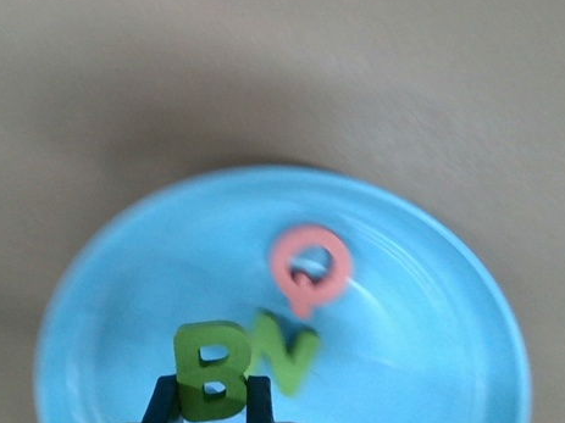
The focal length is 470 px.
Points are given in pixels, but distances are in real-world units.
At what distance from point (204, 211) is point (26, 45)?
99mm

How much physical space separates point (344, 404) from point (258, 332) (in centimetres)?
5.2

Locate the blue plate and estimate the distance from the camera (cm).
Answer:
[438, 340], 20.0 cm

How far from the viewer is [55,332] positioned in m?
0.183

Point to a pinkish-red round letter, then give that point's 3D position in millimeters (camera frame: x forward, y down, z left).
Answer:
(309, 265), at (194, 22, -11)

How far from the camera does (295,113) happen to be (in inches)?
7.51

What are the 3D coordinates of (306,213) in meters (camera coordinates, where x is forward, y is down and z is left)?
(0.186, 0.001, -0.009)

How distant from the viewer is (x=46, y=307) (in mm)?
204

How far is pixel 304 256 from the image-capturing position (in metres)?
0.193

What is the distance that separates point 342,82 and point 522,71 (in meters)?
0.069

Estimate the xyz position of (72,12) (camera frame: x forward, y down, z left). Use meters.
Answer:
(0.183, -0.079, 0.083)

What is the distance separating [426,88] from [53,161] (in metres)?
0.155

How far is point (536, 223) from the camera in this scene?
20.0 cm

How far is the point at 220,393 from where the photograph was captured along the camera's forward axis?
146 mm

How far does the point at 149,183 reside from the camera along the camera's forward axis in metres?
0.195

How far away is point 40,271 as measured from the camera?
201mm
